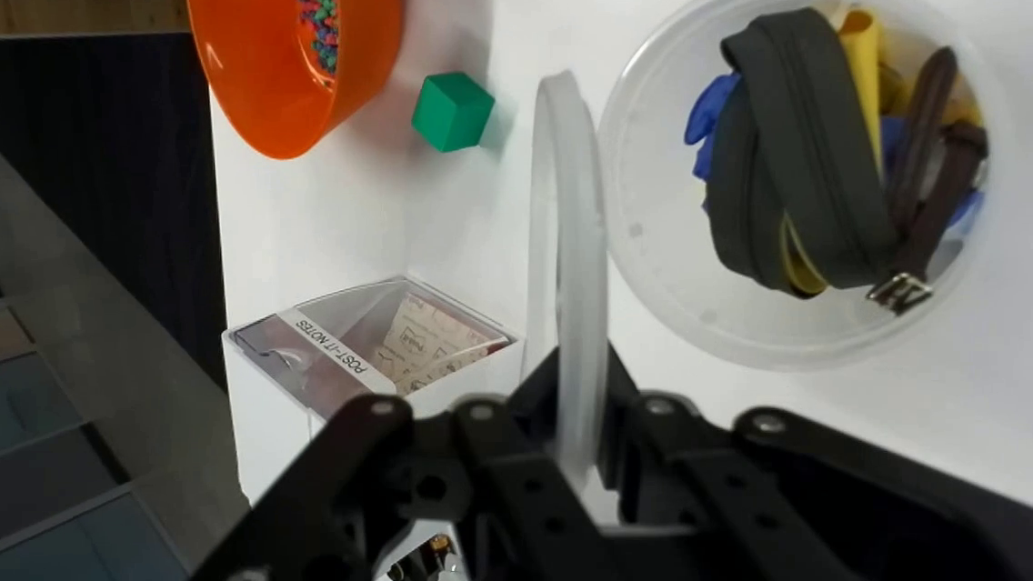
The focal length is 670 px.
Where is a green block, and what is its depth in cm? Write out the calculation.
Position in the image: (454, 112)
Endpoints: (439, 152), (465, 73)
Apparent size = √((465 − 439)² + (152 − 73)²) = 83 px
Actual size ≈ 4.6 cm
Depth = focal length × actual size ÷ apparent size = 670 × 4.6 ÷ 83 = 37.1 cm
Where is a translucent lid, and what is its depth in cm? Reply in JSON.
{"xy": [581, 231], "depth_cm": 13.2}
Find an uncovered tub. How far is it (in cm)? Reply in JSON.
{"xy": [659, 231], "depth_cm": 23.6}
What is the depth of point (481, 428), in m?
0.118
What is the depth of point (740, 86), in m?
0.201
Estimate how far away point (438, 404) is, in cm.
36.6
